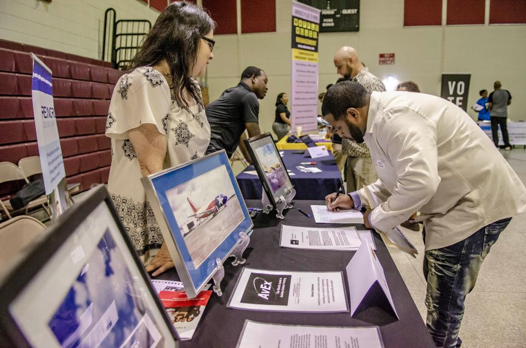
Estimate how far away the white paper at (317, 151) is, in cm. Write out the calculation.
Edges: (309, 153), (328, 150)
Physical span ≈ 17.8 cm
Apparent span = √((328 - 309)² + (153 - 150)²) = 19 px
Focal length ≈ 330 px
Depth = focal length · physical span / apparent span = 330 · 17.8 / 19 = 309.2 cm
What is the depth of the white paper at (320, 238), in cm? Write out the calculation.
Edges: (280, 236), (360, 239)
Physical span ≈ 28.5 cm
Apparent span = √((360 - 280)² + (239 - 236)²) = 80 px
Depth = focal length · physical span / apparent span = 330 · 28.5 / 80 = 117.6 cm
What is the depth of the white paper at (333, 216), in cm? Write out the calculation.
Edges: (312, 213), (362, 215)
Physical span ≈ 21.5 cm
Apparent span = √((362 - 312)² + (215 - 213)²) = 50 px
Depth = focal length · physical span / apparent span = 330 · 21.5 / 50 = 141.9 cm
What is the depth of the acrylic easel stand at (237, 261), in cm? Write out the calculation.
Edges: (252, 230), (212, 287)
Physical span ≈ 20.9 cm
Apparent span = √((252 - 212)² + (287 - 230)²) = 70 px
Depth = focal length · physical span / apparent span = 330 · 20.9 / 70 = 98.5 cm
